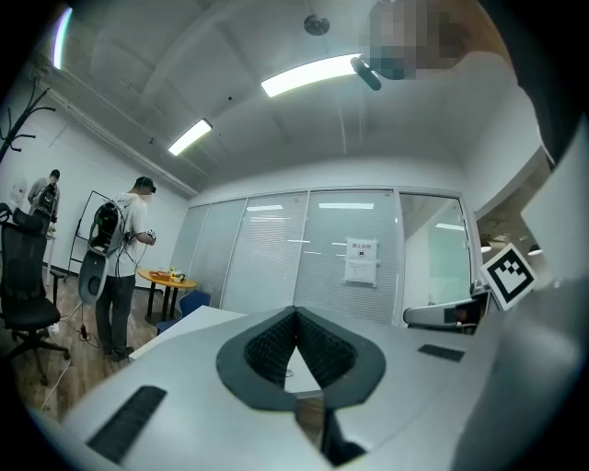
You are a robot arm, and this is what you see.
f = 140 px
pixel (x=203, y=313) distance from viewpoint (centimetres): 101
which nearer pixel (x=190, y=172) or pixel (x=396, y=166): pixel (x=396, y=166)
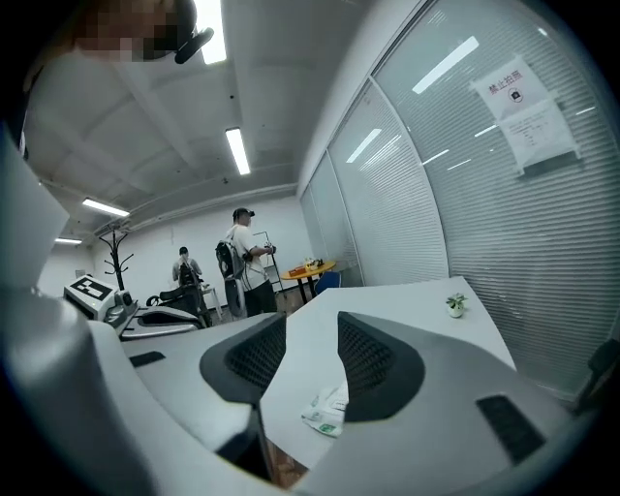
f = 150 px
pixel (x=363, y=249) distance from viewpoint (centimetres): 176
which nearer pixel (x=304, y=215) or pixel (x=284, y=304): pixel (x=284, y=304)
